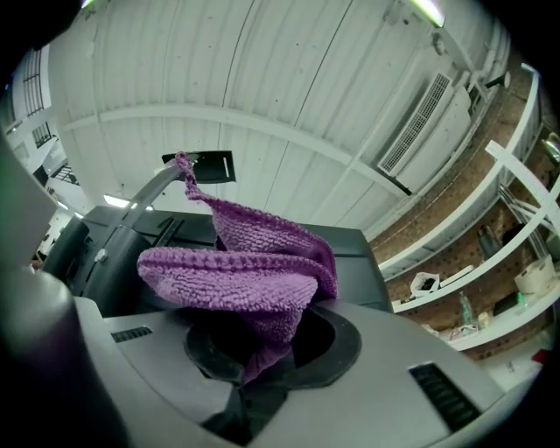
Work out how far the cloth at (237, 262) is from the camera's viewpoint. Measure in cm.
~6.0 cm

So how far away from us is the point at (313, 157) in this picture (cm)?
~135.6 cm

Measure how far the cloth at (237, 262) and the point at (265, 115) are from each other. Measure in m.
~1.466 m

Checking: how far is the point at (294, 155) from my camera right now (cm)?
~135.7 cm

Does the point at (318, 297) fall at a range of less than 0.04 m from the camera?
no

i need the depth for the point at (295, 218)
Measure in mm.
~2119 mm

